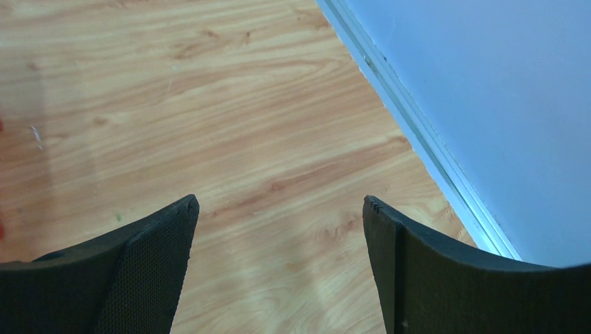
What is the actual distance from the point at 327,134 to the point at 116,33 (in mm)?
232

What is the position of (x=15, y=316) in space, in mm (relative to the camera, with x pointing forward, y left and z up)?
(55, 51, -28)

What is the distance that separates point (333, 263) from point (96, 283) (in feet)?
0.636

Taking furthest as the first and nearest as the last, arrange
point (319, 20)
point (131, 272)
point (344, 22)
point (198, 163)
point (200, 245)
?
point (344, 22)
point (319, 20)
point (198, 163)
point (200, 245)
point (131, 272)

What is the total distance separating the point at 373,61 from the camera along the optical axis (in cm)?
37.4

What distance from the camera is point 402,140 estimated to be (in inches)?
11.95

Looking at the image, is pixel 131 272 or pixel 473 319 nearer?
pixel 473 319

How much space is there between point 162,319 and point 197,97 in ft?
0.702

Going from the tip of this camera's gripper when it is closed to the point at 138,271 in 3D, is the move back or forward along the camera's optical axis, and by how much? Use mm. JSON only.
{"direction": "back", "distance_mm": 58}

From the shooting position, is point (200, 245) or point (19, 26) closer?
point (200, 245)

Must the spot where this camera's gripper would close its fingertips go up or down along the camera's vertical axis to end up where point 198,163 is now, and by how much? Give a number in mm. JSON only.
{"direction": "up", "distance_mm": 21}

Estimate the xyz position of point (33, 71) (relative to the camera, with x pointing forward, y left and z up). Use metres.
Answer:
(0.262, 0.228, 0.083)

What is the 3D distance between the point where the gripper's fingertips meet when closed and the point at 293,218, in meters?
0.104

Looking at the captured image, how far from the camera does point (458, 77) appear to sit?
32.7 centimetres

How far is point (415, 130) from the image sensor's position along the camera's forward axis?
1.106 ft

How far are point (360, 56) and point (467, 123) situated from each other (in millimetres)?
146

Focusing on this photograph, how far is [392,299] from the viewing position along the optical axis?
0.106m

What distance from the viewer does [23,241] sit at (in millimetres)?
208

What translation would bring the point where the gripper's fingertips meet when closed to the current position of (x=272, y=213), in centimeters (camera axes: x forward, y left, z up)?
(9.9, 1.1, -2.1)

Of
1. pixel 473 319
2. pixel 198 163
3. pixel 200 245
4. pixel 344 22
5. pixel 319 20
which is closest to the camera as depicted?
pixel 473 319

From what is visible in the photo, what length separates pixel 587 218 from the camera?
0.266 metres

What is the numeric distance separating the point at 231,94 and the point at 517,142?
287 millimetres

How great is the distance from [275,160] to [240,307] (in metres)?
0.122

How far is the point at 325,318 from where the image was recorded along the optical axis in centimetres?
22.3

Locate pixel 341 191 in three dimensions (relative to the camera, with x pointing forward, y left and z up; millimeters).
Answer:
(268, -43, -23)

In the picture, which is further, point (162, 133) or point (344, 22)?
point (344, 22)

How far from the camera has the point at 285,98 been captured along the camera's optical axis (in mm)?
299
